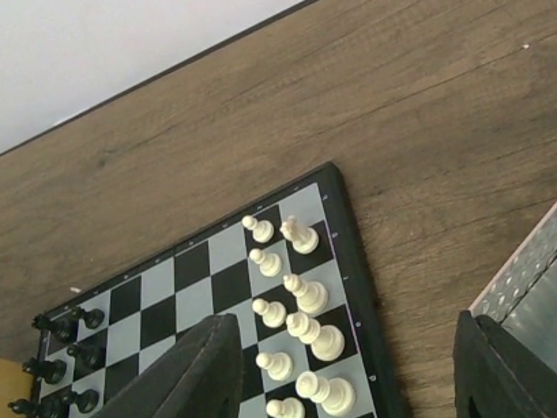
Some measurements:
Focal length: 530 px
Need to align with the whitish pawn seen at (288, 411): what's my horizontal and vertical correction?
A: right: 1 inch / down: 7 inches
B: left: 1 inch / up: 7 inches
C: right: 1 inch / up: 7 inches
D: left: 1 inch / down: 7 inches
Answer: D
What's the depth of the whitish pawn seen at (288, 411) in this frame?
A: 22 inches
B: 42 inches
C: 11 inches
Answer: C
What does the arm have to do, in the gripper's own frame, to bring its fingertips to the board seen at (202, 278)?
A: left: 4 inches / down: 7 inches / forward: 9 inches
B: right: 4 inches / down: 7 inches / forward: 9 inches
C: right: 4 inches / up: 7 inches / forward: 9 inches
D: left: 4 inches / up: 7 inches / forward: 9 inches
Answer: A
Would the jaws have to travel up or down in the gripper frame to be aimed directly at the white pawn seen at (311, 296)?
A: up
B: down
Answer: B
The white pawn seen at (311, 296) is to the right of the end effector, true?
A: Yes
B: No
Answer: B
